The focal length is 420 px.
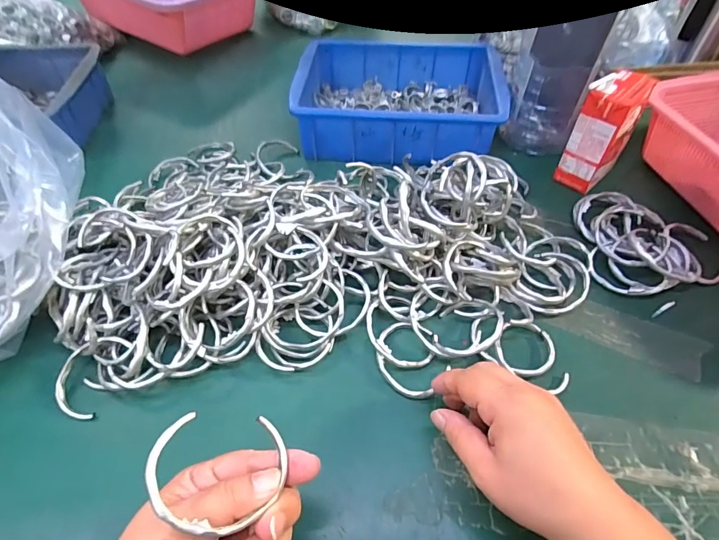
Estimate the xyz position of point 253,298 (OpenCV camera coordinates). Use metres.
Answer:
(-0.085, 0.023, 0.335)

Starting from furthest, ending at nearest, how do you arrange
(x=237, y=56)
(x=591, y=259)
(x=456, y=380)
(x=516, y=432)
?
(x=237, y=56) > (x=591, y=259) > (x=456, y=380) > (x=516, y=432)

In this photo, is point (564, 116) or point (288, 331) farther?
point (564, 116)

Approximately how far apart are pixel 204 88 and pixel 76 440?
514mm

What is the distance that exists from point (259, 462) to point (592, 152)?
0.43 m

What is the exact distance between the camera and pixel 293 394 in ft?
1.10

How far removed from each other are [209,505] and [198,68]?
663mm

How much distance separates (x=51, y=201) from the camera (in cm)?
33.7

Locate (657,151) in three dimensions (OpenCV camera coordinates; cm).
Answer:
(32.5, -12.9, 47.2)

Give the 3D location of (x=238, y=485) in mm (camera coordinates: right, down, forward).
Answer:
(-61, 109, 213)

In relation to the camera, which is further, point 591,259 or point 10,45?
point 10,45

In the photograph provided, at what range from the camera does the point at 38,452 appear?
0.30 meters

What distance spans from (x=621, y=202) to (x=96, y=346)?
514 millimetres

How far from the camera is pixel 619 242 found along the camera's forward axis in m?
0.41

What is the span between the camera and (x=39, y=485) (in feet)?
0.95

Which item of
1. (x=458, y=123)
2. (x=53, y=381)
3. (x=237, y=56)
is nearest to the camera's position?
(x=53, y=381)

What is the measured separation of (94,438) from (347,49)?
0.52 m

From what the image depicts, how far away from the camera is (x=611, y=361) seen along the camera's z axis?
351mm

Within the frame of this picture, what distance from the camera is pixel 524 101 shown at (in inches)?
19.63

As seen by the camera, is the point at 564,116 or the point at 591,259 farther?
the point at 564,116

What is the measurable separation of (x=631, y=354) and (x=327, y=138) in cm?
36.9

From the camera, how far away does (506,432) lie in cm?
24.5

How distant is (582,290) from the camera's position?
38.5cm
